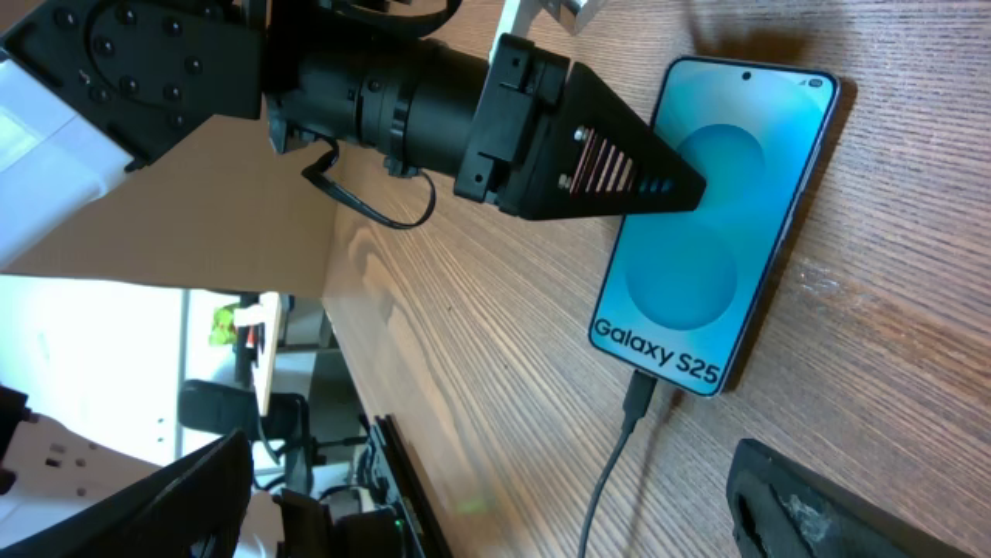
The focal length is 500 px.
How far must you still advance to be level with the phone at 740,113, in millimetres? About 149 mm along the axis.
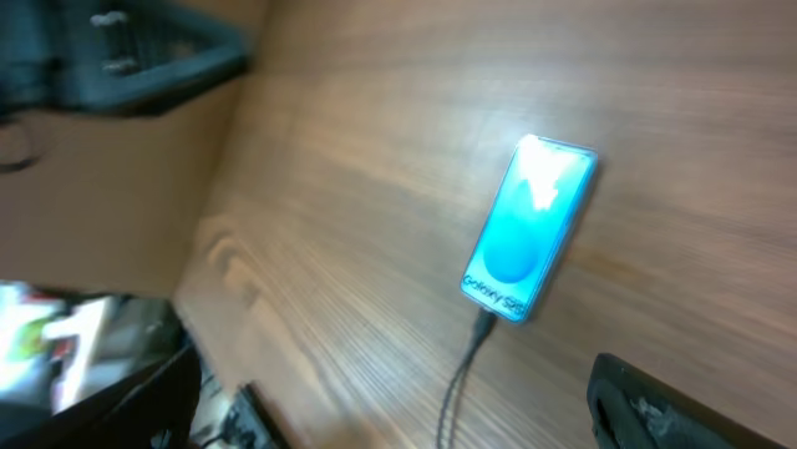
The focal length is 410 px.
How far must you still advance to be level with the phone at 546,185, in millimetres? About 241 mm along the axis.
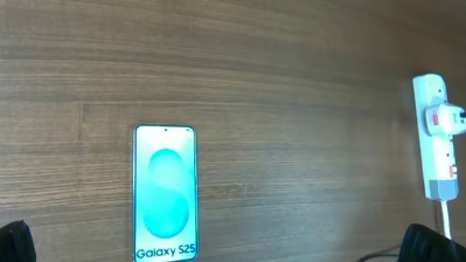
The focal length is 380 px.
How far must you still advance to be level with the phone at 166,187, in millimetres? About 259 mm along the axis.
